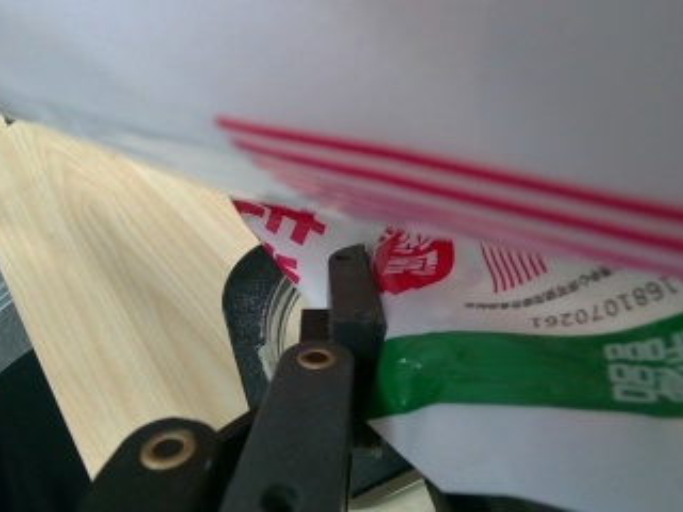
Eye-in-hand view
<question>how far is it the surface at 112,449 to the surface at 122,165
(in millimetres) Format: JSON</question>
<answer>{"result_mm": 195}</answer>
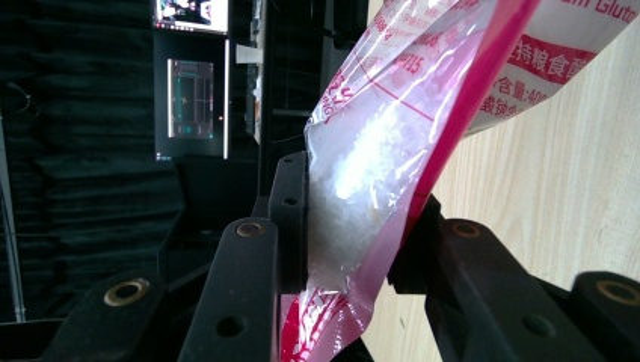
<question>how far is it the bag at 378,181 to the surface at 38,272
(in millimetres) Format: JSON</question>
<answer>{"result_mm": 2825}</answer>
